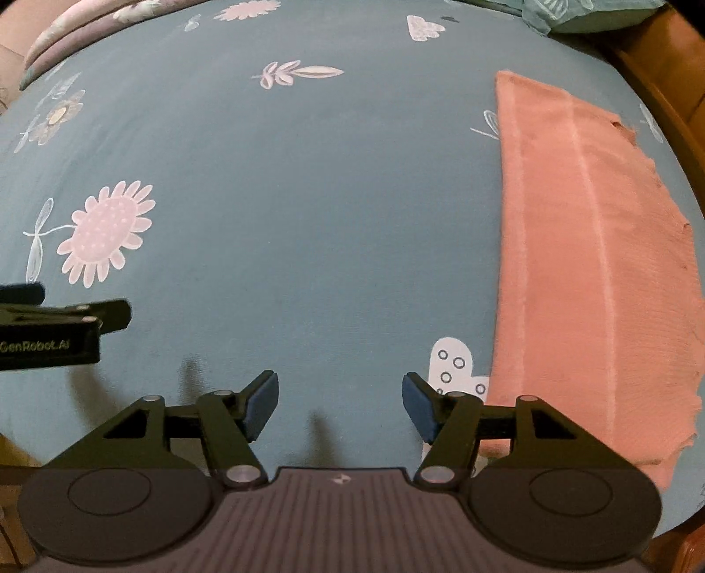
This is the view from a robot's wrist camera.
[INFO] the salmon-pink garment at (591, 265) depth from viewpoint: 23 centimeters
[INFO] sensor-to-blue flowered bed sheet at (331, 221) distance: 26 centimeters
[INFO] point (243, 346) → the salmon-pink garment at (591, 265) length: 29 centimeters
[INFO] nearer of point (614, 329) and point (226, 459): Point (226, 459)
